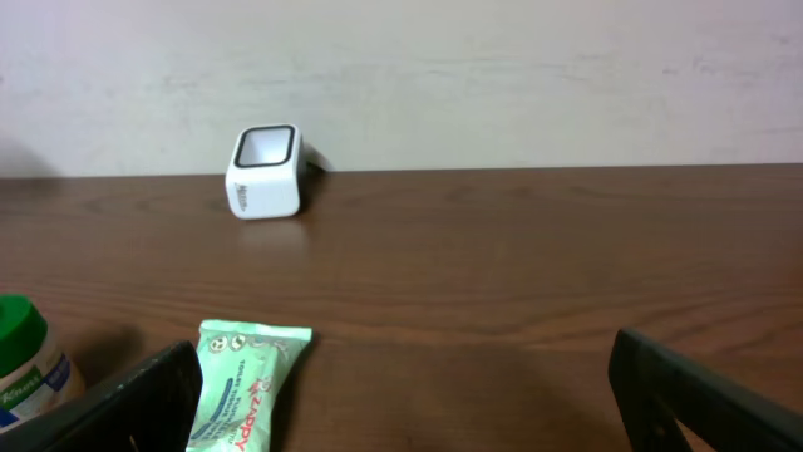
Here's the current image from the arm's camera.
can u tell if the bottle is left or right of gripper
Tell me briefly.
Looks like left.

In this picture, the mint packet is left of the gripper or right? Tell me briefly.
left

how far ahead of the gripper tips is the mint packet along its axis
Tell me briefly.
About 0.147 metres along the axis.

